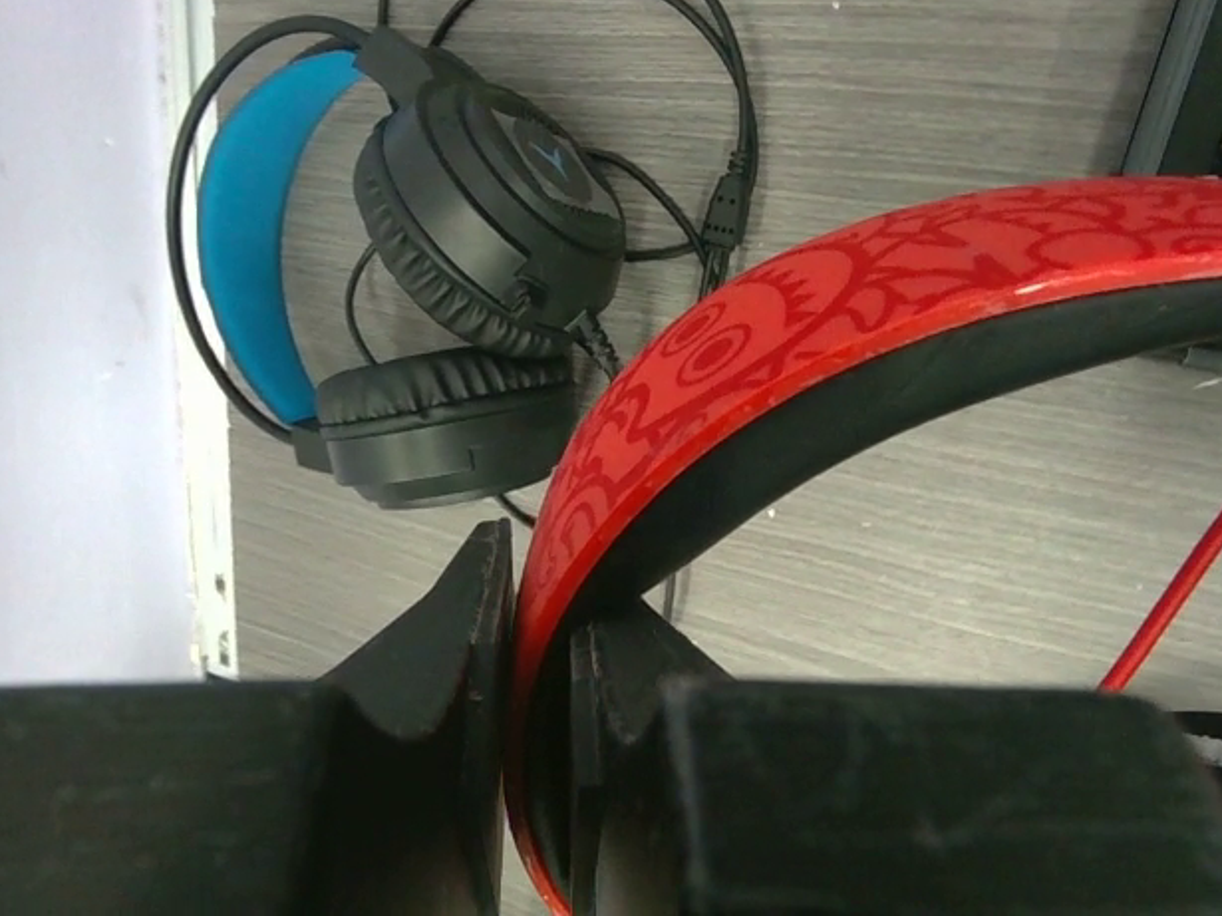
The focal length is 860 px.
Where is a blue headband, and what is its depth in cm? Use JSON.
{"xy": [271, 126], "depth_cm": 36.9}
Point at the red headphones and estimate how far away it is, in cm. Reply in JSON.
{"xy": [990, 291], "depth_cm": 8.0}
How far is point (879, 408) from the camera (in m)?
0.087
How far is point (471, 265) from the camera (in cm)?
27.0
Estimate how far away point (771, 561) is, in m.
0.356
